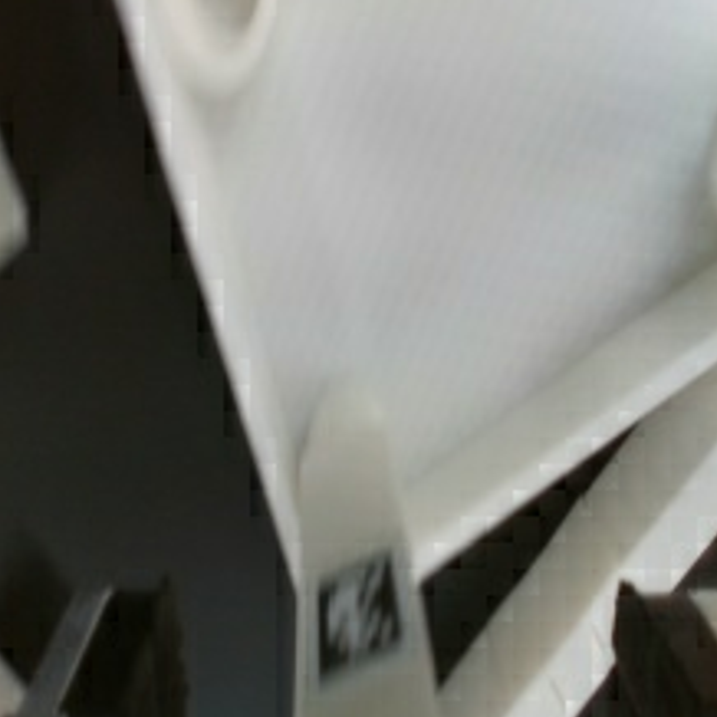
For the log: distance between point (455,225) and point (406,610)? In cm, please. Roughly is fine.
10 centimetres
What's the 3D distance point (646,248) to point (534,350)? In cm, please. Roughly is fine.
5 centimetres
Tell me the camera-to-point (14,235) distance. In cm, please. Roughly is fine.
18 centimetres
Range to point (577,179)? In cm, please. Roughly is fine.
19 centimetres
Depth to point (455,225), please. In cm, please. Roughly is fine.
19 centimetres
